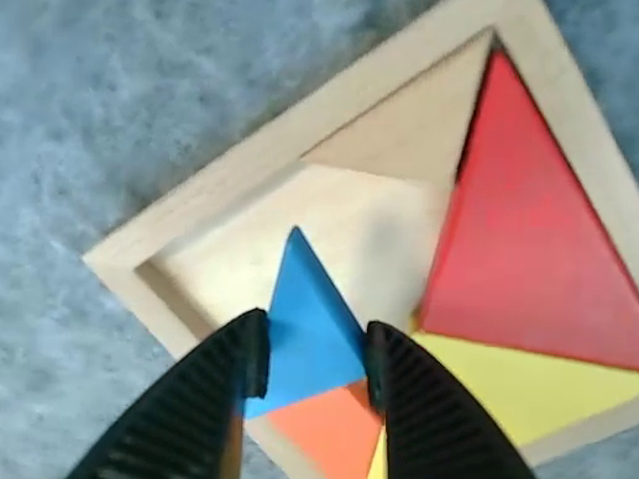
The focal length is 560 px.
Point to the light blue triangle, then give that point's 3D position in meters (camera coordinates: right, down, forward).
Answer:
[305, 298], at (-0.003, 0.012, 0.116)

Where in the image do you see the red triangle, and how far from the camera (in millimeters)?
(537, 248), 130 millimeters

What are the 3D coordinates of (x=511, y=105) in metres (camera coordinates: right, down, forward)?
(0.040, -0.028, 0.116)

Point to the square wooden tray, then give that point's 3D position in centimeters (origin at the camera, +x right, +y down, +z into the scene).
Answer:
(315, 127), at (-0.1, -2.5, 12.3)

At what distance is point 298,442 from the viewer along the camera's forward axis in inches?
6.51

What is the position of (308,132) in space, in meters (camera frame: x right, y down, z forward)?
(-0.002, -0.024, 0.124)

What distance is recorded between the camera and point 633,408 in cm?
15.0

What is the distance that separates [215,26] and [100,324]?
8.9 centimetres

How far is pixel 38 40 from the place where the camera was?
0.410 ft

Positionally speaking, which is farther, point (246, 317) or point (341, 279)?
point (341, 279)

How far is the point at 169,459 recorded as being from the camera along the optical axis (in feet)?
0.27

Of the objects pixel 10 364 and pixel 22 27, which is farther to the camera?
pixel 10 364

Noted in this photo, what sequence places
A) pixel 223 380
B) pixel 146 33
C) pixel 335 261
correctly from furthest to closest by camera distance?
pixel 335 261 > pixel 146 33 > pixel 223 380

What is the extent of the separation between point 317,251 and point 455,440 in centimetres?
6.6

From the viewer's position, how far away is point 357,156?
125 millimetres

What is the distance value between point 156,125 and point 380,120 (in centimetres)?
5.3

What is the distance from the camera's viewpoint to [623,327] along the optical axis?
0.14 m

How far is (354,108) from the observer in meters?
0.12

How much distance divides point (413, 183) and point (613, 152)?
0.144 feet

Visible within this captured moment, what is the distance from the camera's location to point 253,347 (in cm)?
11.0
